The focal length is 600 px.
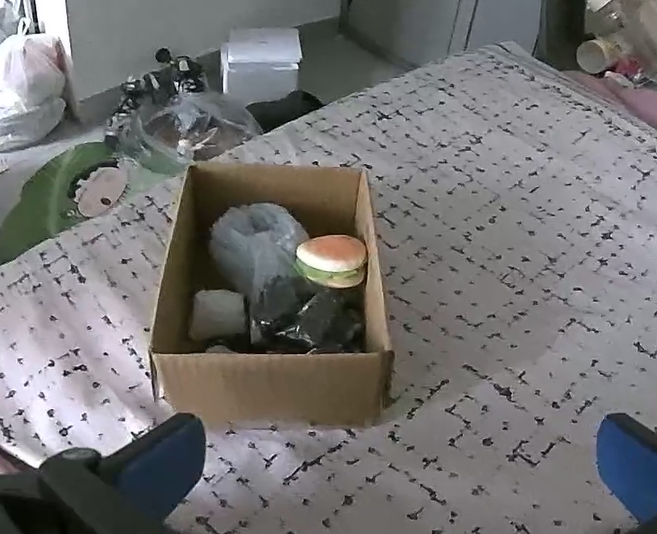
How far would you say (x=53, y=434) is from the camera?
0.409 metres

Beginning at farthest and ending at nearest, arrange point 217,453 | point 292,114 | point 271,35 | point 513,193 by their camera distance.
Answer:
point 271,35 > point 292,114 > point 513,193 > point 217,453

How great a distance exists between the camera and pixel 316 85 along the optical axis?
5.400 ft

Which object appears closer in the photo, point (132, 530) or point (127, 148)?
point (132, 530)

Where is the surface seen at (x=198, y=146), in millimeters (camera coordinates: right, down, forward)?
(-293, -267, 1304)

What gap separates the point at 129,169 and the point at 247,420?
1.018 m

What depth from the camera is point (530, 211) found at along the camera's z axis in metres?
0.613

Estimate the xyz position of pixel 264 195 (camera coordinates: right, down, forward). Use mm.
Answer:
(-56, -61, 509)

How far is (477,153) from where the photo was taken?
26.64 inches

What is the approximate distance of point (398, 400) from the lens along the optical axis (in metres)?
0.449

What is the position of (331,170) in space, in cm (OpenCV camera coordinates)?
(0.2, -8.0, 49.8)

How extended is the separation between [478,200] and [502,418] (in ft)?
0.875

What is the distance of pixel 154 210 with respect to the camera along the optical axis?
0.575 m

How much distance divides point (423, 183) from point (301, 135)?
151 mm

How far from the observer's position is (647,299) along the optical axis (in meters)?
0.519

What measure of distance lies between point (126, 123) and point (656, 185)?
1.083m

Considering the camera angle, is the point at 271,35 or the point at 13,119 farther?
the point at 271,35

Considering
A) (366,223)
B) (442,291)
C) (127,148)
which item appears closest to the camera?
(366,223)

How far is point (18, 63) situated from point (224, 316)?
116.6cm

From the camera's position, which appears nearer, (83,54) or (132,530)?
(132,530)

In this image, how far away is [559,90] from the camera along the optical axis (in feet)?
2.583

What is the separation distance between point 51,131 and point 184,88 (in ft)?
1.218

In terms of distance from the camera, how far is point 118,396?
1.428ft
